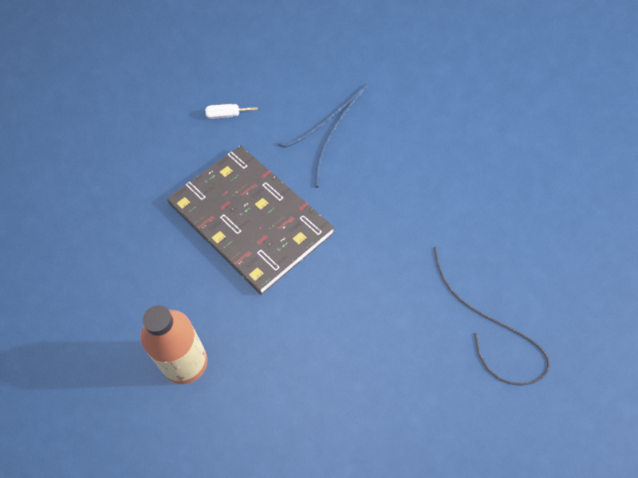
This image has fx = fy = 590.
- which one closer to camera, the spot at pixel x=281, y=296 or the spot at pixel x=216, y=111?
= spot at pixel x=281, y=296
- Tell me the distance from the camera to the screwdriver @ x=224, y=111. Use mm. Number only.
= 949
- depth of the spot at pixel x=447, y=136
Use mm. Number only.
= 943
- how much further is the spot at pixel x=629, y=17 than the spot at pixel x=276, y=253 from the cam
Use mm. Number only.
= 255
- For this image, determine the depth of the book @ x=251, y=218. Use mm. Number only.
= 850
